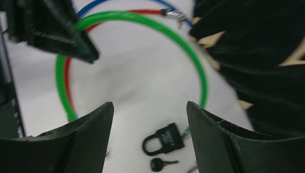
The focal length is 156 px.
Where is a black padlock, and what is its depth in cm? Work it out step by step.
Location: (166, 139)
Endpoints: (143, 150), (180, 134)
Apparent span = √((180 − 143)² + (150 − 134)²) = 40 px
True span ≈ 8.8 cm
Distance = focal length × true span ÷ apparent span = 156 × 8.8 ÷ 40 = 34.3 cm
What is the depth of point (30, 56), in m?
0.397
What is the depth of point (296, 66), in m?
0.278
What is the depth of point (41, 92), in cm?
36.5
